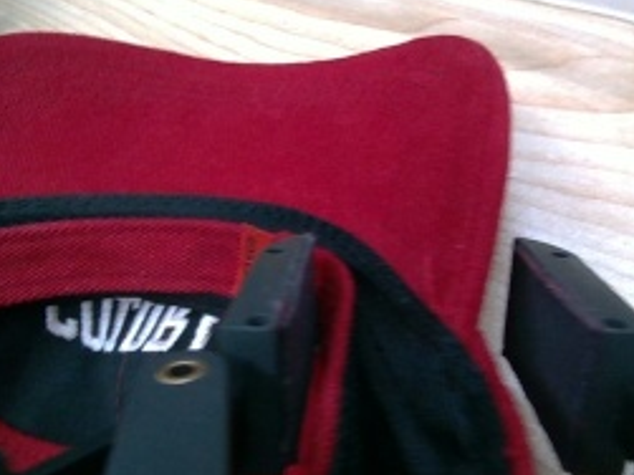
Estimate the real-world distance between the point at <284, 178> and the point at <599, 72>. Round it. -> 4 in or so.
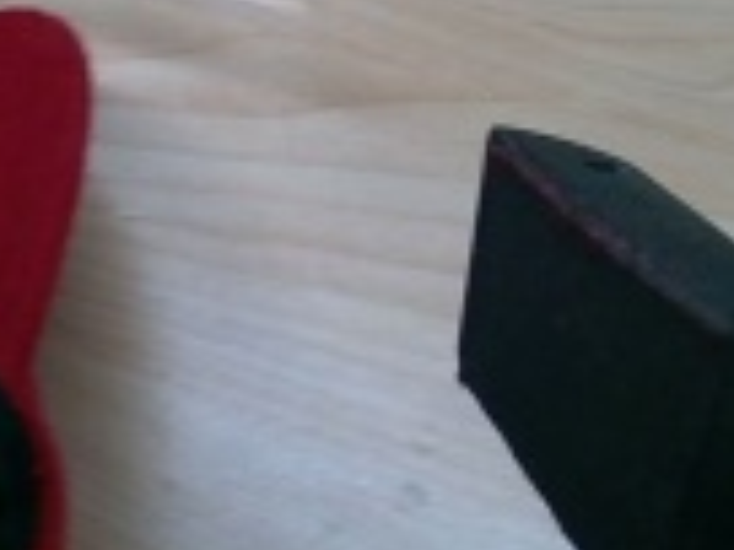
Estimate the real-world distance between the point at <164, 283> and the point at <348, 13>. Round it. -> 3 in or so.
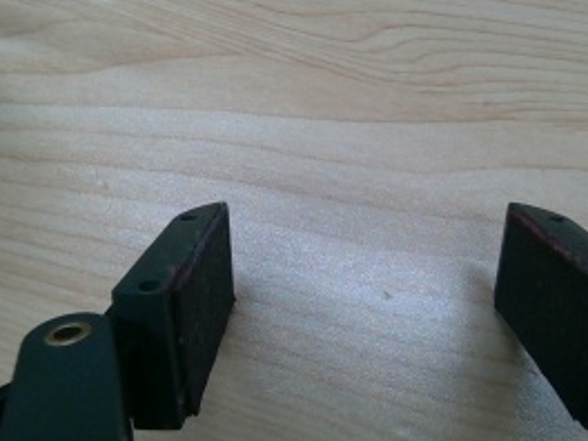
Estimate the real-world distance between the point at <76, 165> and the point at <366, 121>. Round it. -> 3 in or so.
